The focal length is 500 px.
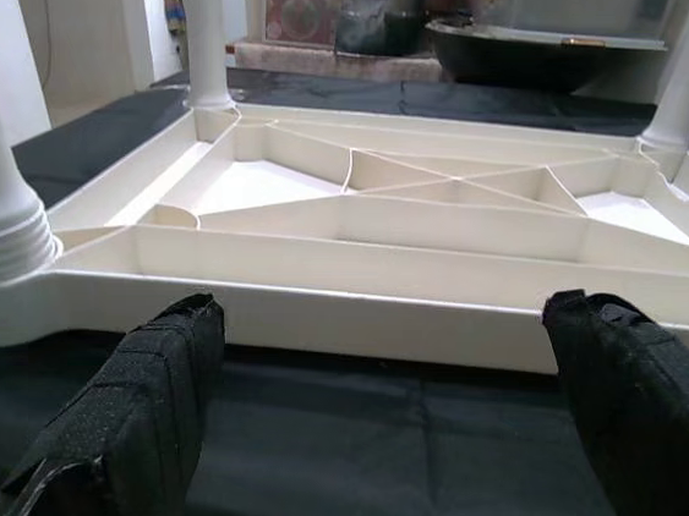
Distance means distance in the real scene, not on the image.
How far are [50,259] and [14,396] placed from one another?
0.06 meters

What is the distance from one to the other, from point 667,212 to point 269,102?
469 mm

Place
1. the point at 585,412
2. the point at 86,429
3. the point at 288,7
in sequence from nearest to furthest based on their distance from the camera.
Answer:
the point at 86,429 → the point at 585,412 → the point at 288,7

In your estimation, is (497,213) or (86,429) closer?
(86,429)

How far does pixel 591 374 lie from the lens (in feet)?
0.27

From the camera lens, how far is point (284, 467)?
181mm

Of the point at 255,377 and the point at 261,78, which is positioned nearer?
the point at 255,377

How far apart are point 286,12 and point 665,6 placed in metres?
0.75

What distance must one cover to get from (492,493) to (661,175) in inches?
14.24

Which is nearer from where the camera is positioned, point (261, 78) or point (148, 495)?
point (148, 495)

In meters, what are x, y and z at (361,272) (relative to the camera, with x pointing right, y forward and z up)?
(0.008, 0.233, -0.006)

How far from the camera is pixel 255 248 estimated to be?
0.760 feet

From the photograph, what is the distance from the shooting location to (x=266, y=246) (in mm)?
231

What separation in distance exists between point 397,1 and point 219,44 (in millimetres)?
793

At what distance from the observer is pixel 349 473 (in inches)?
7.09

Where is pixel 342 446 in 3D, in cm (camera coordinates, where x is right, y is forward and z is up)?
(-0.1, 18.9, -7.2)

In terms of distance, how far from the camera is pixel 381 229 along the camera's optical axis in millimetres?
290

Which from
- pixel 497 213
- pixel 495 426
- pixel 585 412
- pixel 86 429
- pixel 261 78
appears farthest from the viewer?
pixel 261 78

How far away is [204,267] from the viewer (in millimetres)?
236

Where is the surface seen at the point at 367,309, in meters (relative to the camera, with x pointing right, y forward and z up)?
(0.010, 0.211, -0.022)

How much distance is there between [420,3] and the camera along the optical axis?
113.4 cm

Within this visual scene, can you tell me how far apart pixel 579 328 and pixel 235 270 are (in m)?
0.17

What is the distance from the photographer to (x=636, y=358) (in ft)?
0.24
